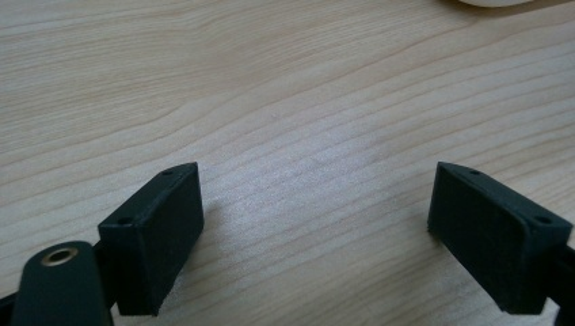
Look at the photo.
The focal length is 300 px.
(1) Give me the range from the camera to pixel (246, 175).
Solution: approximately 0.114 metres
(2) Next: pixel (419, 31) or pixel (334, 174), which is closer to the camera?
Solution: pixel (334, 174)
(3) If you stretched a string from pixel (57, 107) straight to pixel (419, 31), how long would it be?
Solution: approximately 0.178 metres
(4) What's the depth of pixel (316, 67) in this frame?
Solution: approximately 0.140 metres
(5) I'd like the distance from the camera to pixel (57, 107).
Solution: approximately 0.130 metres
(6) Need depth of pixel (444, 287) from the camera.
Solution: approximately 0.096 metres
(7) Pixel (425, 125) — depth?
Solution: approximately 0.124 metres
(8) Tell me the distance between pixel (316, 67) and pixel (246, 175).
Solution: approximately 0.064 metres
